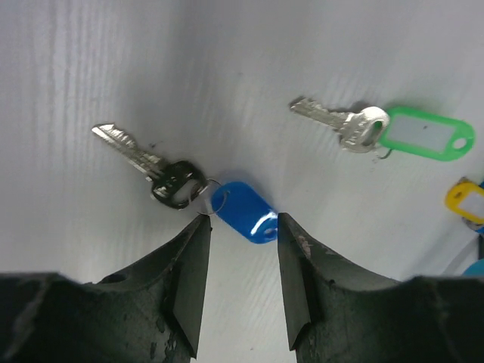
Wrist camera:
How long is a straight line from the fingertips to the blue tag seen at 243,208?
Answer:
Around 6 mm
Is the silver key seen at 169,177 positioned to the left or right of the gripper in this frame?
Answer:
Left
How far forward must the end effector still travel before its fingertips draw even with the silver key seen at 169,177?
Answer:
Around 5 mm
